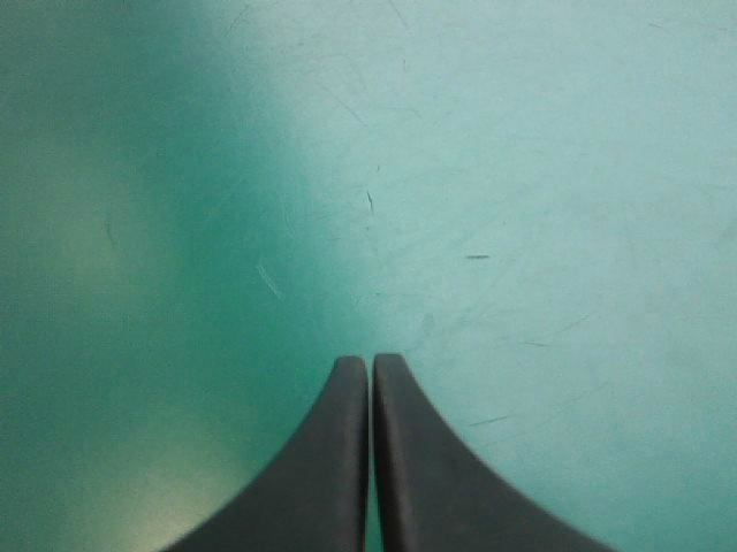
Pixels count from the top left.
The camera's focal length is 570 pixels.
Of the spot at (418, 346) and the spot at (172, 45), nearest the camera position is the spot at (418, 346).
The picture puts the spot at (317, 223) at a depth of 23.9 cm.
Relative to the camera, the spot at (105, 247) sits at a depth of 24.3 cm.
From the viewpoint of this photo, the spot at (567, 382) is 21.3 cm away.
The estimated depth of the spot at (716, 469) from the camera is 20.1 cm.
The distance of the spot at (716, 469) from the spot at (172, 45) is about 28.5 cm.
